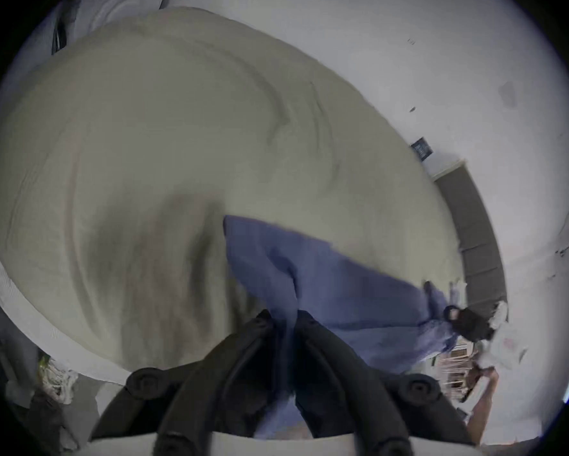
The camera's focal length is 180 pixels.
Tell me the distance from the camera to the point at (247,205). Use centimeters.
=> 17 cm
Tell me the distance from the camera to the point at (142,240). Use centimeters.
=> 11 cm
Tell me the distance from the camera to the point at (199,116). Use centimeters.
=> 17 cm
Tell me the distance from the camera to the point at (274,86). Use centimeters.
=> 27 cm
